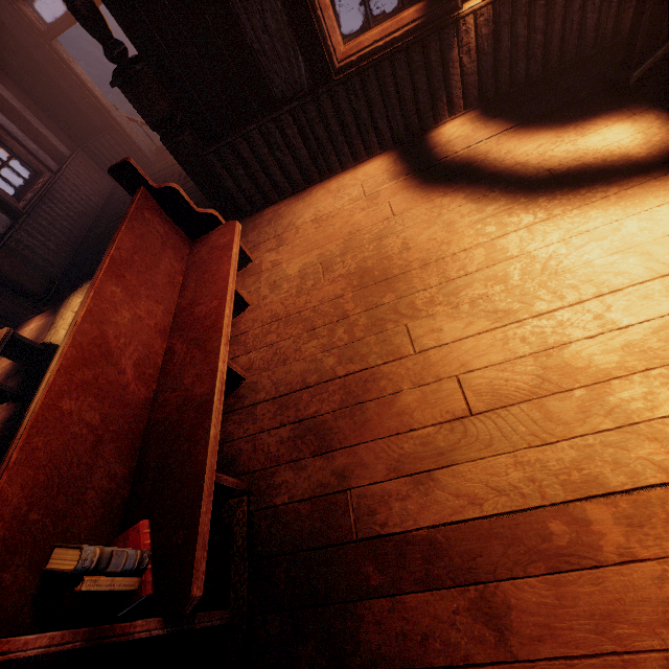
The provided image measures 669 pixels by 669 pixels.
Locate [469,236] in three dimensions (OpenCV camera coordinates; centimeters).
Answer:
(105, -76, 258)

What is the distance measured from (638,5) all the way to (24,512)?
4.91 metres

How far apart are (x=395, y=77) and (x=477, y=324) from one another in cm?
266

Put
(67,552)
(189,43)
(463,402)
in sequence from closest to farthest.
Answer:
(67,552) → (463,402) → (189,43)

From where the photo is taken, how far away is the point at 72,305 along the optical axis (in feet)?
15.4

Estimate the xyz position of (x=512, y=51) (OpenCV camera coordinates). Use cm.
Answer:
(169, -268, 317)

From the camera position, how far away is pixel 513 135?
304cm

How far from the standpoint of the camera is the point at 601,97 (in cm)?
286

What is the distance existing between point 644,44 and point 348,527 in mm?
4476

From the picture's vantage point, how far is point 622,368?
170cm

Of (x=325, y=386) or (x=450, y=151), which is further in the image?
(x=450, y=151)

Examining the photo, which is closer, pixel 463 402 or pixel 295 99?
pixel 463 402

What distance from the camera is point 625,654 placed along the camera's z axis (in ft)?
3.97

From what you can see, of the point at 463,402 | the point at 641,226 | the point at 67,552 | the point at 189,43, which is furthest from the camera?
the point at 189,43

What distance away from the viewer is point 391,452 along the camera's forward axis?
1925mm

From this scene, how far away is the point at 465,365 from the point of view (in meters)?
2.04

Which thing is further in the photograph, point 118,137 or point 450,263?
point 118,137

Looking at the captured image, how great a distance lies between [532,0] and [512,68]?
475mm

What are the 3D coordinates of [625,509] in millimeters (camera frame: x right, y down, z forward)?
(1233, 742, 1417)

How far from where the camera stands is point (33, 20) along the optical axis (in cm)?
543

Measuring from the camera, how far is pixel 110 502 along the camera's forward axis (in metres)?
1.73

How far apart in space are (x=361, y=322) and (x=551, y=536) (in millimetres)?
1633

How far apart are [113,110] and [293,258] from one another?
6.30 metres
